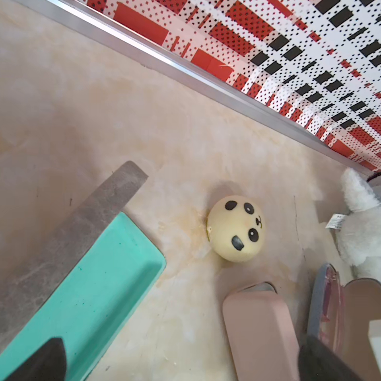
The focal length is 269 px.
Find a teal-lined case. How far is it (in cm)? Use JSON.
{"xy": [84, 293], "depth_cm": 20.9}
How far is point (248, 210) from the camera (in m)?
0.280
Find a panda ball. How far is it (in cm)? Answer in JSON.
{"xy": [237, 228], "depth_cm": 27.0}
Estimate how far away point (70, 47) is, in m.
0.259
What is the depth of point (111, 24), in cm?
31.6
